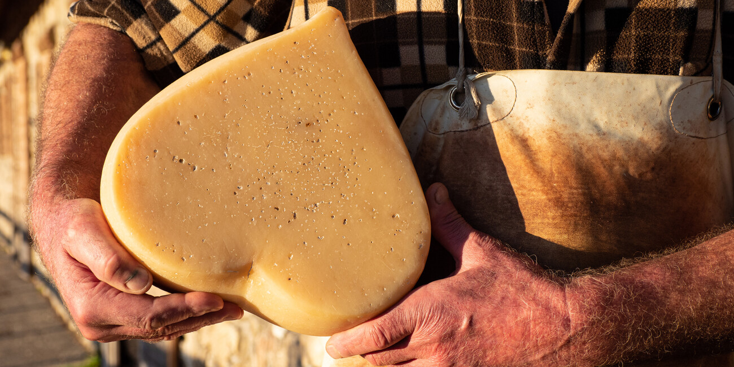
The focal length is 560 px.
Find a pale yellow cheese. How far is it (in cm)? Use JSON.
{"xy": [273, 184], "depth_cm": 40.9}
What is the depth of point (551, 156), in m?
0.436
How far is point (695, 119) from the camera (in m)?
0.437
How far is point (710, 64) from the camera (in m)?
0.447
